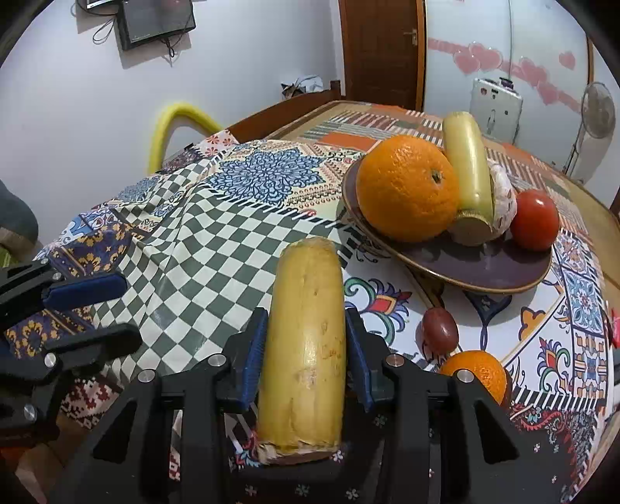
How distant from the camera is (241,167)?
28.5 cm

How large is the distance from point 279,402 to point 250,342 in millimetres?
26

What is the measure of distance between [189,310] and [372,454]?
0.139m

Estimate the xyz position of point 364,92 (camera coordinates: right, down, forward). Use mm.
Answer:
(633, -1821, 2246)

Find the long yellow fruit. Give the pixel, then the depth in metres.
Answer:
(306, 334), 0.091 metres

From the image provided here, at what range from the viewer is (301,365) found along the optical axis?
0.082 m

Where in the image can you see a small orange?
[475,373]

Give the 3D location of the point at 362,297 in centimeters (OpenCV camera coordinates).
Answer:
(3.2, 2.8, 14.3)

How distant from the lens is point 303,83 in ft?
4.997

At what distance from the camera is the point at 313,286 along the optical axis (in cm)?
10.7

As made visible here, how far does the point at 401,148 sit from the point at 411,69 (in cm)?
263.9

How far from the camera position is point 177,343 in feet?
0.406

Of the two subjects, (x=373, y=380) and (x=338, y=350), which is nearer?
(x=373, y=380)

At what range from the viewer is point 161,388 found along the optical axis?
6.0cm

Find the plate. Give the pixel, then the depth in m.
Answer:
[485,268], 0.132 m

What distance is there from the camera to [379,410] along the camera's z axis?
0.064 metres

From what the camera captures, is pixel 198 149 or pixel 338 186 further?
pixel 198 149

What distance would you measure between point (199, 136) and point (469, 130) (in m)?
1.414

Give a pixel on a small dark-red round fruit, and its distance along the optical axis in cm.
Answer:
(440, 330), 10.7 cm

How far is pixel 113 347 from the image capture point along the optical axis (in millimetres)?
75

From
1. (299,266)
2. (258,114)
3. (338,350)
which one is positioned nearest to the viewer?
(338,350)
